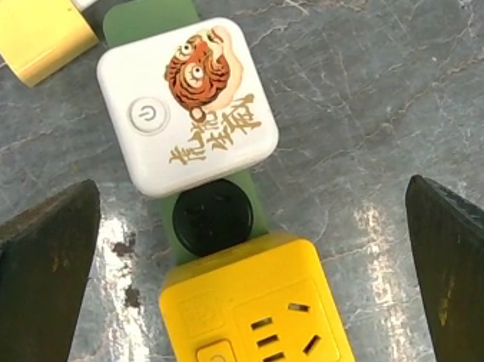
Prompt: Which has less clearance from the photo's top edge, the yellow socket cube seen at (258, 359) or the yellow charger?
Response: the yellow charger

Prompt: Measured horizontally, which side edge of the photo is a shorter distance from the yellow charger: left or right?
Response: left

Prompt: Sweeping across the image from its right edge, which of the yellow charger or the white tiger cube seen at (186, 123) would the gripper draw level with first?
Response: the white tiger cube

